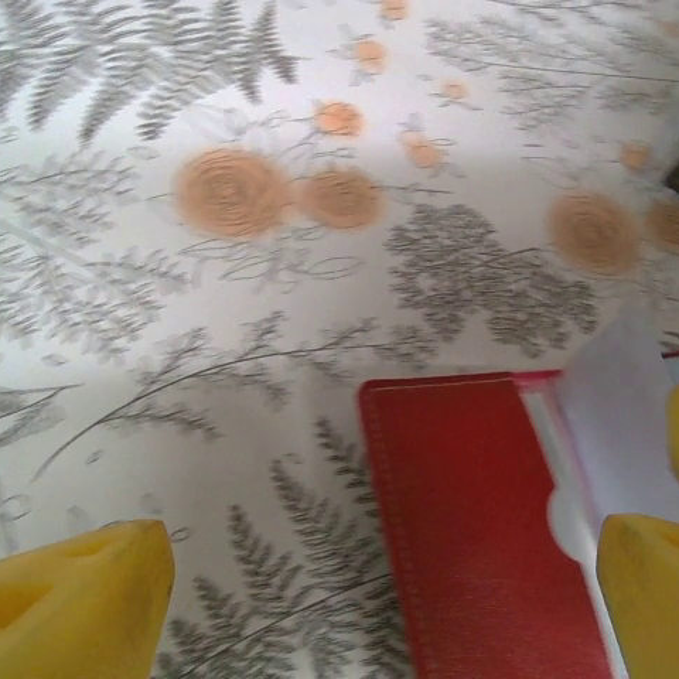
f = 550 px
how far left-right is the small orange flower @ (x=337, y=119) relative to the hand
2 centimeters to the left
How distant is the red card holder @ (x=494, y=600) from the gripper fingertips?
about 8 centimeters
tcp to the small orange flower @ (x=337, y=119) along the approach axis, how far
about 18 centimeters
